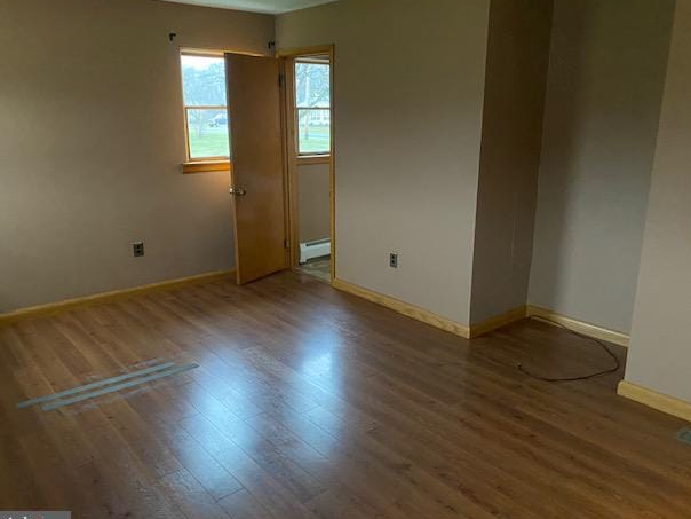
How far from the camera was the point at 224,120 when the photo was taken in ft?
16.8

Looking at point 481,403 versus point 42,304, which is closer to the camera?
point 481,403

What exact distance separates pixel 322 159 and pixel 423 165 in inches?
83.5

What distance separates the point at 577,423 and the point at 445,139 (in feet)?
6.53

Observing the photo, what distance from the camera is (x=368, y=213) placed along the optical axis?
177 inches

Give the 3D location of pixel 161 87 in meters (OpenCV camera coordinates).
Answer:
(-1.52, -1.42, 4.55)

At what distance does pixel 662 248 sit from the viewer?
2775mm

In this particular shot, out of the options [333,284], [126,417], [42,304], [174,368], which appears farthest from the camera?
[333,284]

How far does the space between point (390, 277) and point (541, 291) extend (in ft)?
3.82

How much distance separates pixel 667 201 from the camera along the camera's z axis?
2727 millimetres

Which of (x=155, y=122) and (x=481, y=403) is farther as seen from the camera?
(x=155, y=122)

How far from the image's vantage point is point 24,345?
12.2ft

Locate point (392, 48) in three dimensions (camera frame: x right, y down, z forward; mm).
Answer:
(346, -1535, 4009)

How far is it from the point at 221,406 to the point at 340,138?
2.53 meters

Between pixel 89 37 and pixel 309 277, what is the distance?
8.82ft

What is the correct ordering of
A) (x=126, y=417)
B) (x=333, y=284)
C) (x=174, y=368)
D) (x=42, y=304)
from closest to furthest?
(x=126, y=417) < (x=174, y=368) < (x=42, y=304) < (x=333, y=284)

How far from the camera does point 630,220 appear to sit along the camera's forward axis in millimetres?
3581

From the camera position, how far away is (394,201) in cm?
425

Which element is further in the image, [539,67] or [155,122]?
[155,122]

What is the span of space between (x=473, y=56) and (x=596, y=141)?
1020 millimetres

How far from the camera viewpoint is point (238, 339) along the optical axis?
384cm

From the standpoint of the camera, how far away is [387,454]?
2509 millimetres

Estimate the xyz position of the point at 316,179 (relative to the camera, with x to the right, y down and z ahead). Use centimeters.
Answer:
(-31, -86, 589)
